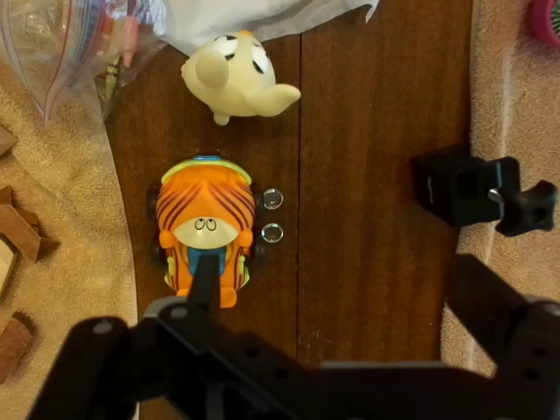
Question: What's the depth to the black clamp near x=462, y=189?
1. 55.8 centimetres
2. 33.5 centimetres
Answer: 2.

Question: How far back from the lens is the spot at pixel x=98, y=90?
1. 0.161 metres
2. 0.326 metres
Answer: 2.

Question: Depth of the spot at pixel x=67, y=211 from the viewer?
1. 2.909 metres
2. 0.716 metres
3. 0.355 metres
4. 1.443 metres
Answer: 3.

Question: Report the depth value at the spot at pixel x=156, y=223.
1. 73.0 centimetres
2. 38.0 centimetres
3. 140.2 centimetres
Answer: 2.

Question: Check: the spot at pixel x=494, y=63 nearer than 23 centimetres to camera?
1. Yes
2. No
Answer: 2.

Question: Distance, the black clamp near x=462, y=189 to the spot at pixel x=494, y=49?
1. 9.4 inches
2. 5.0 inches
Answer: 2.

